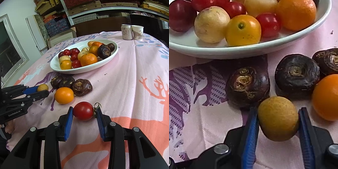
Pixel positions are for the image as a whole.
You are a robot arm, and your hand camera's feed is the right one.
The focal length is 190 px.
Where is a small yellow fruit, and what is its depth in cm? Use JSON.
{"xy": [278, 122], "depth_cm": 10.5}
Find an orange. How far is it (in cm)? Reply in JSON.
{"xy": [333, 97], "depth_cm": 13.6}
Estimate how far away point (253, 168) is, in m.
0.12
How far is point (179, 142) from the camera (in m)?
0.13
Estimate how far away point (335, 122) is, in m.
0.15
